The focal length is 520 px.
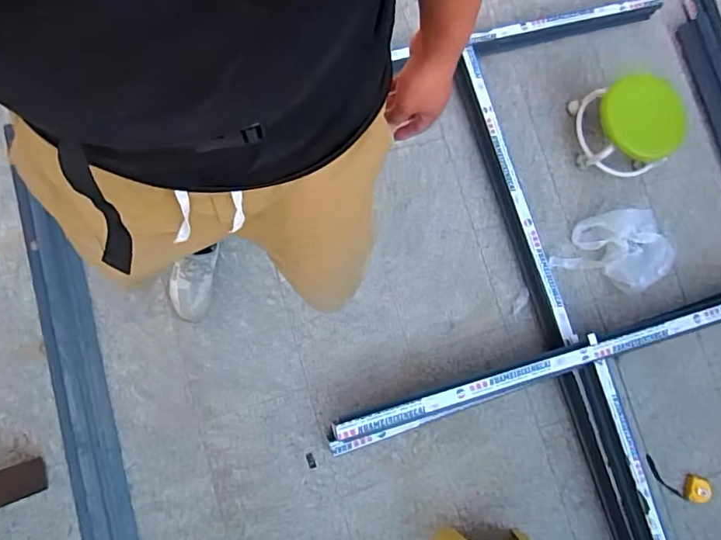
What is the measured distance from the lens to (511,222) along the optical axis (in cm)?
150.3

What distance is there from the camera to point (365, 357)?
1.428m

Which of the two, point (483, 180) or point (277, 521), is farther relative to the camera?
point (483, 180)

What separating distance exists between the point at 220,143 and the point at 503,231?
1.255 meters

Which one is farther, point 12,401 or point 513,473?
point 513,473

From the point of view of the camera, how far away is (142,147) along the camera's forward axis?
376 millimetres

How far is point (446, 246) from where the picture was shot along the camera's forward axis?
152.0cm

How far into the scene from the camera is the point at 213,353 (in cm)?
137.7

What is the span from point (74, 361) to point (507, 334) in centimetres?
115.3

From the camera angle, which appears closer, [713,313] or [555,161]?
[713,313]

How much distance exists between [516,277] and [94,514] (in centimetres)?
126.2

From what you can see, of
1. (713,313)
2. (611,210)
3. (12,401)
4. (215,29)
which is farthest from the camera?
(611,210)

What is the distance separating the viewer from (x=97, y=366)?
4.305 feet

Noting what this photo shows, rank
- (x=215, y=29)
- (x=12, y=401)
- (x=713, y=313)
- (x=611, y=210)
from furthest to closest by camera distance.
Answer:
(x=611, y=210), (x=713, y=313), (x=12, y=401), (x=215, y=29)

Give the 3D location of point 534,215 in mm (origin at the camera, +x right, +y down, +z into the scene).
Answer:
(504, -159, 1530)

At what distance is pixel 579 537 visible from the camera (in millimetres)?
1448

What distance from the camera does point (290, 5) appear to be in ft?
0.953

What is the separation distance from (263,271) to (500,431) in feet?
2.609

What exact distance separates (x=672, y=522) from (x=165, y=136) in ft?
5.729

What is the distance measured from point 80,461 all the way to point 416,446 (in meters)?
0.854

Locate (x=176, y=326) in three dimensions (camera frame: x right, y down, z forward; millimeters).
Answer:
(-486, 149, 1370)

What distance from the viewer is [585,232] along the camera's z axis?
1.554m

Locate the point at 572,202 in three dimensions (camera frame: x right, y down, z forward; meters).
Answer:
(0.639, -0.202, 1.588)
